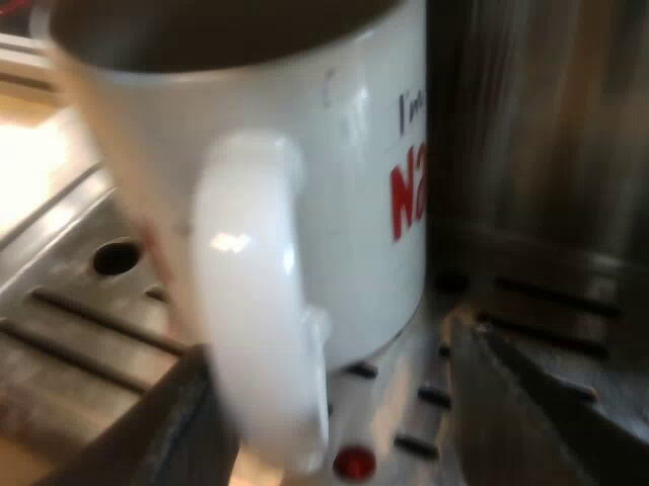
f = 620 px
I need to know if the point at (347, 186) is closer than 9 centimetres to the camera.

No

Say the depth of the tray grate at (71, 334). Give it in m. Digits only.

0.193

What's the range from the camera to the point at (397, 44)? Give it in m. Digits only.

0.116

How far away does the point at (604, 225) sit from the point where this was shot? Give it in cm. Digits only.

19.1

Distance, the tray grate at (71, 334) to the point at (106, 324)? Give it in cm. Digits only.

1.1

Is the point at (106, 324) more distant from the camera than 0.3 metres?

No

